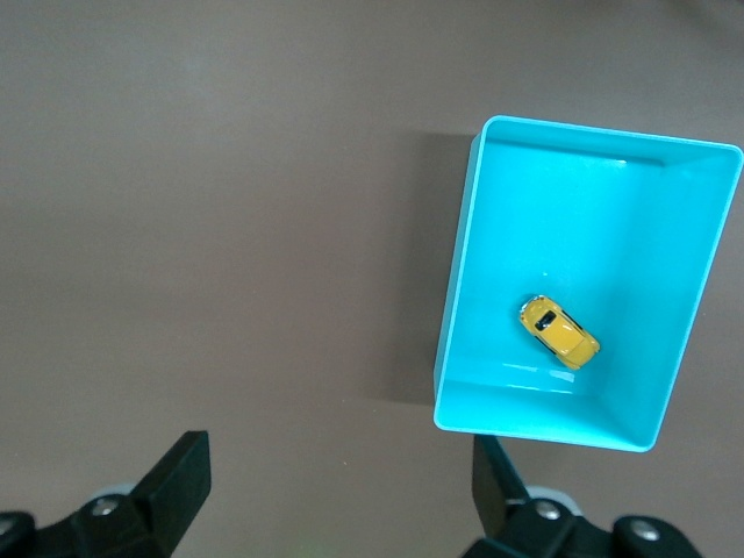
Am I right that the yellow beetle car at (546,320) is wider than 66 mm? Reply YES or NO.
NO.
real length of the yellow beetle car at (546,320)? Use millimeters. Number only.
100
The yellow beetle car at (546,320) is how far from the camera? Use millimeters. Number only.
522
